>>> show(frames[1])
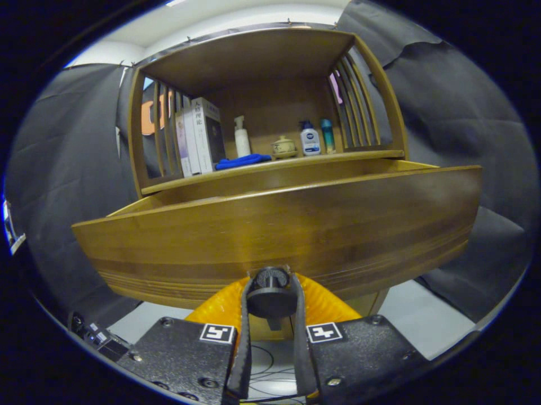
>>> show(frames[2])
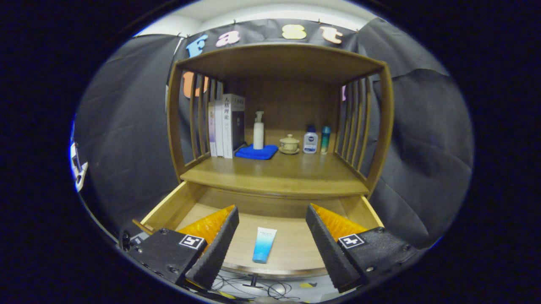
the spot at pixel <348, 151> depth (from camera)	0.454 m
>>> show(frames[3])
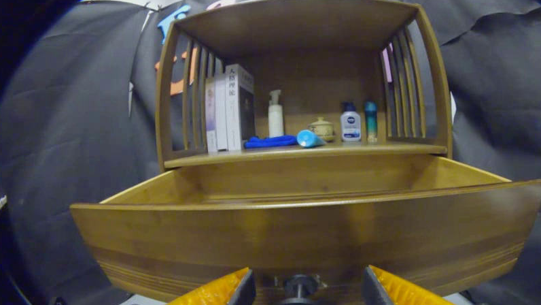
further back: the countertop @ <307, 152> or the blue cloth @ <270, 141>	the blue cloth
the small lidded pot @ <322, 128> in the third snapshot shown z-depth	0.628 m
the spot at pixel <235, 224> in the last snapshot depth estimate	0.131 m
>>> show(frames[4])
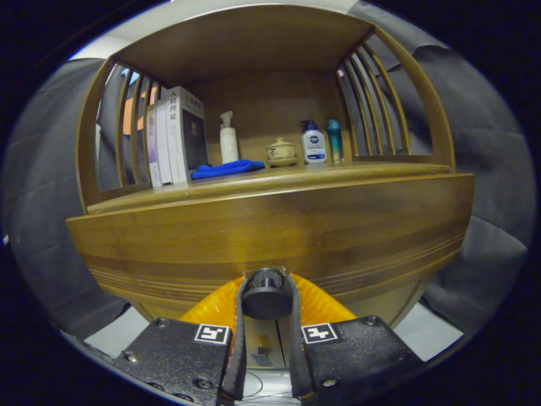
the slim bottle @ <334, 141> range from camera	0.484 m
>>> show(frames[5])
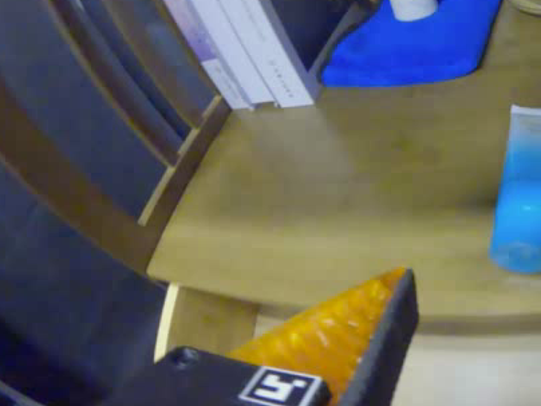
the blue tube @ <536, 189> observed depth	0.180 m
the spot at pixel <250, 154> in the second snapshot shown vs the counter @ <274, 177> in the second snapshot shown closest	the counter @ <274, 177> in the second snapshot shown
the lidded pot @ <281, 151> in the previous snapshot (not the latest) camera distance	0.435 m
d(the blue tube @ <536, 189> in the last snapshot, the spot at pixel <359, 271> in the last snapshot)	0.111 m
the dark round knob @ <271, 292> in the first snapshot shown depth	0.107 m
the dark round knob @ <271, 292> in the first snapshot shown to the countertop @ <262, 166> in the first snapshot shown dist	0.237 m
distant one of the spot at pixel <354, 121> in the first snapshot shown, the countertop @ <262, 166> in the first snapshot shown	the spot at pixel <354, 121> in the first snapshot shown
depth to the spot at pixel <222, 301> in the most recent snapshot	0.375 m
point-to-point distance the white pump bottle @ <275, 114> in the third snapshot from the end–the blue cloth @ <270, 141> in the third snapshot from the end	0.133 m
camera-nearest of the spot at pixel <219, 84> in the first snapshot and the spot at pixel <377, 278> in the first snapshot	the spot at pixel <377, 278> in the first snapshot
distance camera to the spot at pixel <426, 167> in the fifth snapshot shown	0.262 m
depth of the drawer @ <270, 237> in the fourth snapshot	0.159 m
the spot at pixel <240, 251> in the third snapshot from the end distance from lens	0.133 m
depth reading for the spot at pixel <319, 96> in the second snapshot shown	0.542 m
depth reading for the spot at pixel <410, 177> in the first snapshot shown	0.138 m
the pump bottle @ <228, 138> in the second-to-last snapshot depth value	0.453 m
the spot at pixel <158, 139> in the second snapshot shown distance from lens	0.894 m
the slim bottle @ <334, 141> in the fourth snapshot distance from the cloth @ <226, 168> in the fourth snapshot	0.321 m
